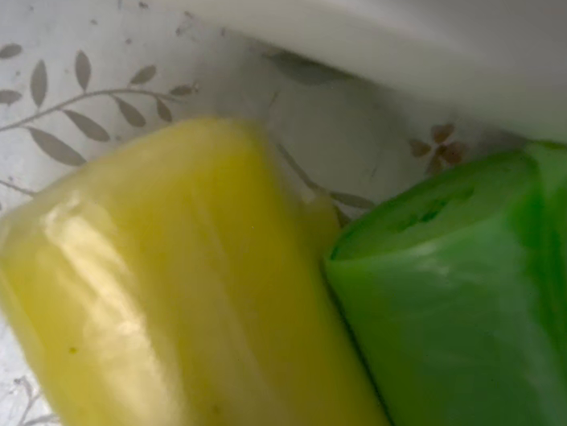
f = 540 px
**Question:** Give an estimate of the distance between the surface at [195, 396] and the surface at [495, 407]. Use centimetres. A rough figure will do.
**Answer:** roughly 4 centimetres

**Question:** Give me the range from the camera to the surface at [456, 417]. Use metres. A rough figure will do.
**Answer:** roughly 0.08 metres

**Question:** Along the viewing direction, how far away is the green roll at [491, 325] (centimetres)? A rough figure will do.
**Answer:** roughly 8 centimetres

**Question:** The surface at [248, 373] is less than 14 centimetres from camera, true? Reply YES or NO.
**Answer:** YES

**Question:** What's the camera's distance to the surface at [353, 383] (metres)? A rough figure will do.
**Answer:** roughly 0.08 metres

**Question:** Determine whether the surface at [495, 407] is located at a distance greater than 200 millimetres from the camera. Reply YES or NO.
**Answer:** NO

